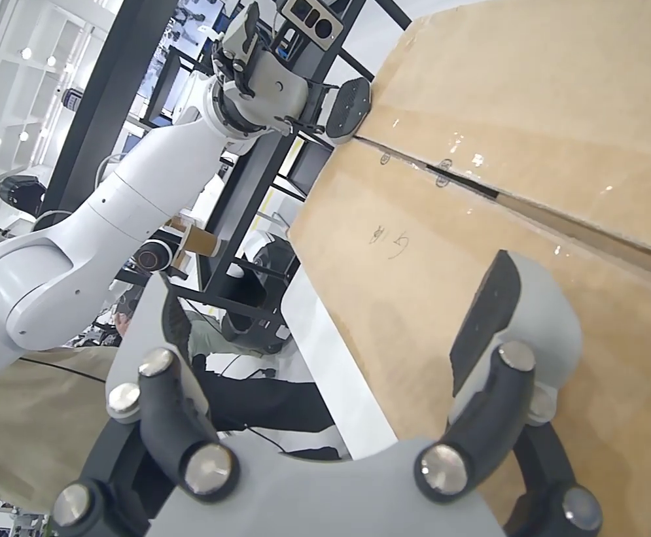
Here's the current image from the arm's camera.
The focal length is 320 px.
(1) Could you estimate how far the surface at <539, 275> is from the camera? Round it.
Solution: 0.08 m
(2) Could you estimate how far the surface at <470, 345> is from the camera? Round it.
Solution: 0.09 m
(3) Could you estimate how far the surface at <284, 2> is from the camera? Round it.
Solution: 0.27 m
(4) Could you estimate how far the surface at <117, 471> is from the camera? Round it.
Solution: 0.07 m
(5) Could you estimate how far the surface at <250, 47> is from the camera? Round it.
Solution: 0.23 m
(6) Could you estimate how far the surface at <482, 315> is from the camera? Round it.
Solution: 0.09 m
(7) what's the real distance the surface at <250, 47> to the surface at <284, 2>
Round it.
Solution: 0.10 m
